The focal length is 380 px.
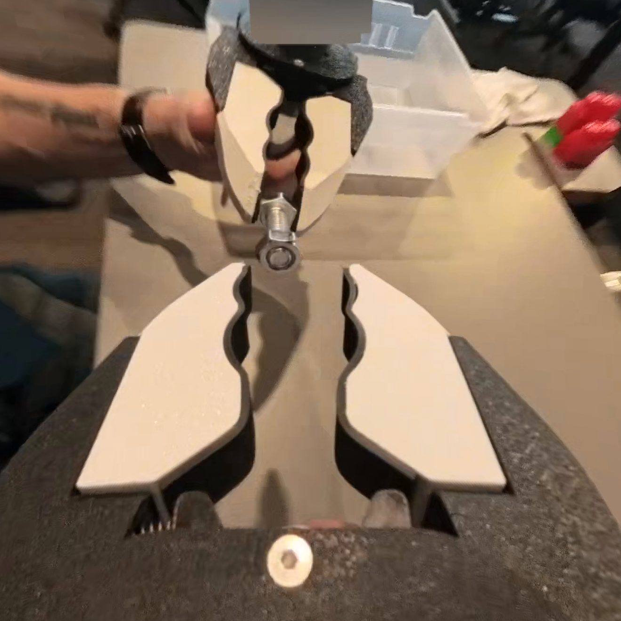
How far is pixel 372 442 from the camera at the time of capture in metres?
0.071

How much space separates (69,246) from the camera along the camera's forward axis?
1156 mm

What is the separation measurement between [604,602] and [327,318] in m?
0.310

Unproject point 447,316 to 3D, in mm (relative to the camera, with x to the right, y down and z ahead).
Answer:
(141, 4, 396)

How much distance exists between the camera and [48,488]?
0.204ft

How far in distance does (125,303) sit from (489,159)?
20.15 inches

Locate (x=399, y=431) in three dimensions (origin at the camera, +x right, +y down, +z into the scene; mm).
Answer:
(16, 22, 72)

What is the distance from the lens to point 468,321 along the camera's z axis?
40.1cm

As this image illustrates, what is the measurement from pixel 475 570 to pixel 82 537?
5.5 centimetres

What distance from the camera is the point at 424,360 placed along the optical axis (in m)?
0.087

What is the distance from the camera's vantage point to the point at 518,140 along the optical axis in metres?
0.577

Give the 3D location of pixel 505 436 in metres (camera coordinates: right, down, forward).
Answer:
(0.036, 0.023, 0.072)

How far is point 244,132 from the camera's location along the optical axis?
0.172m

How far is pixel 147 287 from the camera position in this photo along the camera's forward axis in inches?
12.85

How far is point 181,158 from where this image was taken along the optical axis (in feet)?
0.892

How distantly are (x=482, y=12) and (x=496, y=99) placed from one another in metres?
2.811
